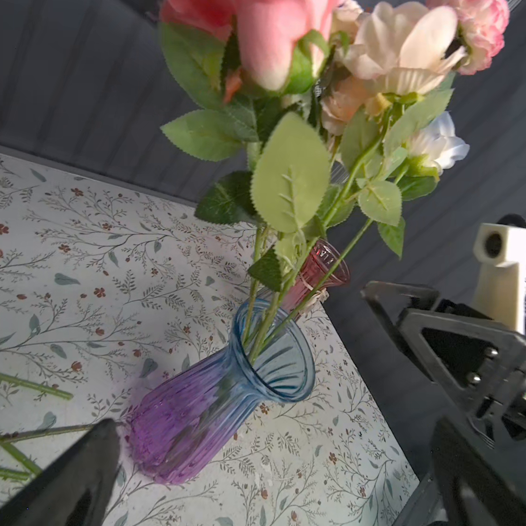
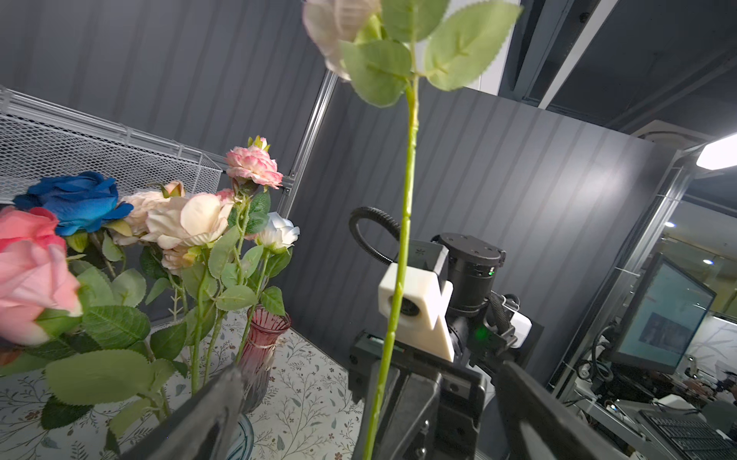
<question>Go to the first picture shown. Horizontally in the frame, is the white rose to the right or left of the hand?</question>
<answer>right</answer>
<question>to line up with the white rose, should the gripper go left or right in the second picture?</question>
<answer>left</answer>
